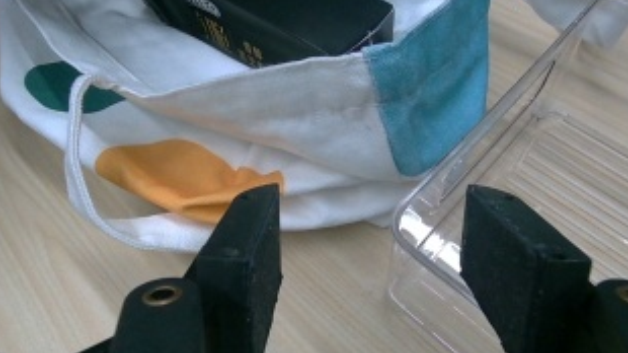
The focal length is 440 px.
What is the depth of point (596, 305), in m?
0.068
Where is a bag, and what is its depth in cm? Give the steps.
Location: (108, 63)
Endpoints: (5, 99), (485, 99)
Apparent size = 485 - 5 = 480 px
True size ≈ 24.8 cm
Distance from the camera = focal length * true size / apparent size = 440 * 24.8 / 480 = 22.7 cm
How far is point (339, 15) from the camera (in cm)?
22.0
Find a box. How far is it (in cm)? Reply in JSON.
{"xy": [620, 138], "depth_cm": 24.5}
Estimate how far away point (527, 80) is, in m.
0.174
